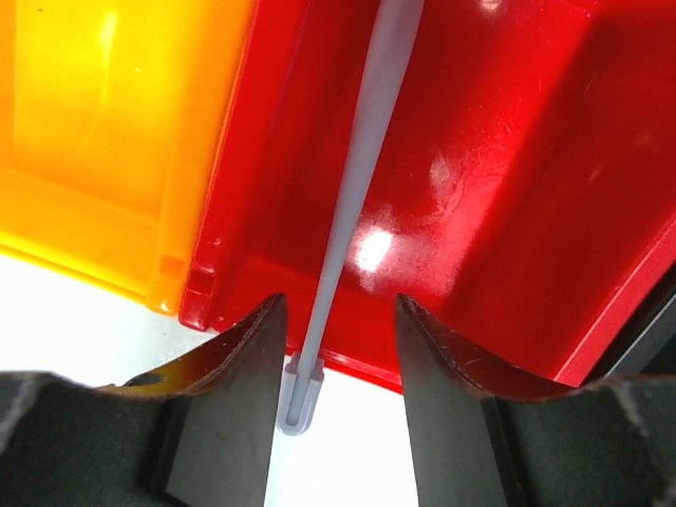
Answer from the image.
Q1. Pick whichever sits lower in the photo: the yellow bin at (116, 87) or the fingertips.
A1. The fingertips.

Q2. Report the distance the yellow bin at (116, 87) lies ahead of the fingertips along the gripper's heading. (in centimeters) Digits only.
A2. 8.2

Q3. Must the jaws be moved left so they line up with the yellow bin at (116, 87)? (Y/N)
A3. Y.

